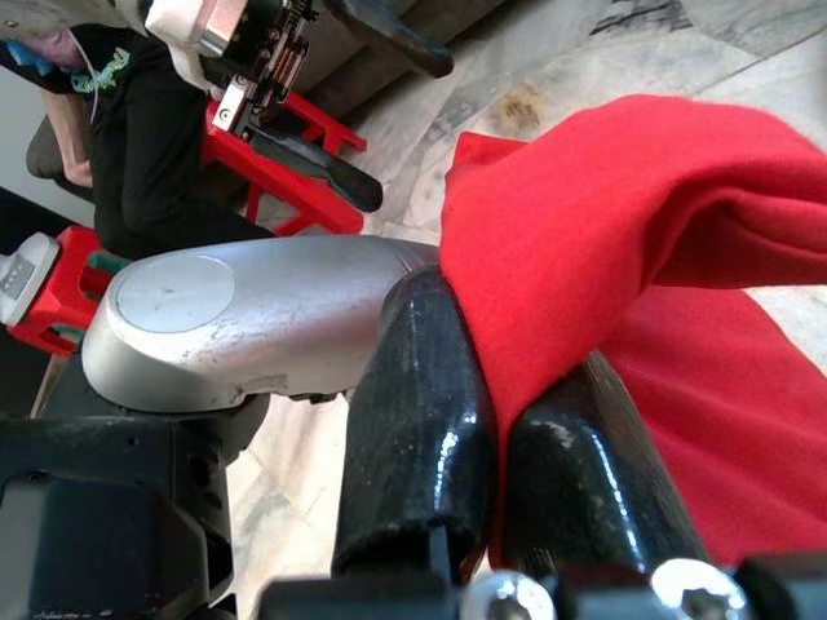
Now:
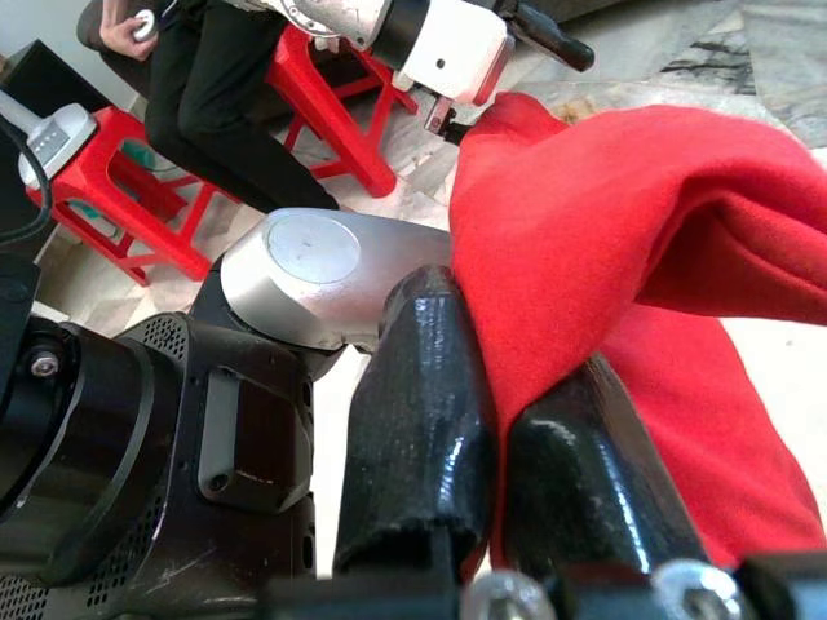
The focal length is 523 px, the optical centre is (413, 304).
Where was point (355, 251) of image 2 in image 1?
[230, 281]
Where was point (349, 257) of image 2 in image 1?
[222, 291]
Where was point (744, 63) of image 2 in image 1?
[671, 1]
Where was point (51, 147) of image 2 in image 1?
[19, 281]
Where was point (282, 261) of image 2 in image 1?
[135, 318]
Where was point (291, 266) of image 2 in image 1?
[147, 321]
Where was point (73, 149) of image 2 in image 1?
[41, 276]
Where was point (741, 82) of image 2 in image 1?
[673, 18]
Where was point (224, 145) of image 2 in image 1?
[175, 229]
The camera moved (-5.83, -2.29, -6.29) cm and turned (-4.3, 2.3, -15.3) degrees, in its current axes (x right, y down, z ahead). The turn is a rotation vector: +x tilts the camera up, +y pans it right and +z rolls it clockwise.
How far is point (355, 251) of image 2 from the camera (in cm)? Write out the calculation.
Match in image 1: (230, 281)
Lens distortion: small
Without the rotation = (230, 281) rotated by (4.3, -2.3, 15.3) degrees = (223, 190)
Disparity in x = 223 - 355 = -132 px
Pixels from centre = 223 - 413 = -190 px
Depth = (focal length * move right - pixels from centre * move ahead) / disparity = (523 * (-5.83) - (-190) * (-6.29)) / (-132) = (-3049.09 - 1195.1) / (-132) = -4244.19 / (-132) = 32.2 cm
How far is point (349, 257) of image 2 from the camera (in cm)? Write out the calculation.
Match in image 1: (222, 291)
Lens distortion: small
Without the rotation = (222, 291) rotated by (4.3, -2.3, 15.3) degrees = (212, 197)
Disparity in x = 212 - 349 = -137 px
Pixels from centre = 212 - 413 = -201 px
Depth = (focal length * move right - pixels from centre * move ahead) / disparity = (523 * (-5.83) - (-201) * (-6.29)) / (-137) = (-3049.09 - 1264.29) / (-137) = -4313.38 / (-137) = 31.5 cm
